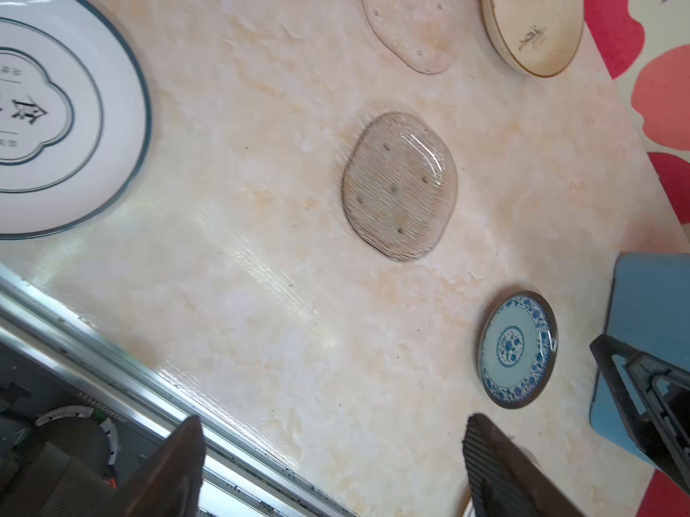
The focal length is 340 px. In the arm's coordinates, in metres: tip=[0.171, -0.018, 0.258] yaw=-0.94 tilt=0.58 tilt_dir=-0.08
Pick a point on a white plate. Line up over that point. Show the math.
White plate: pixel (1, 100)
Where the gripper would land: (228, 281)
Offset right in the picture ≈ -0.158 m
Offset up in the picture ≈ 0.136 m
Picture right, in the arm's axes = (cos(yaw), sin(yaw)) = (cos(-0.94), sin(-0.94)) = (0.590, -0.808)
Picture up, in the arm's axes = (-sin(yaw), cos(yaw)) = (0.808, 0.590)
Move = offset right * picture right + offset up * picture up = -0.158 * (0.590, -0.808) + 0.136 * (0.808, 0.590) = (0.017, 0.208) m
New position = tip + move = (0.171, -0.018) + (0.017, 0.208) = (0.188, 0.190) m
Distance to move = sqrt(0.017^2 + 0.208^2) = 0.209 m
Lined up already (within 0.02 m)? 0.209 >= 0.02, so no
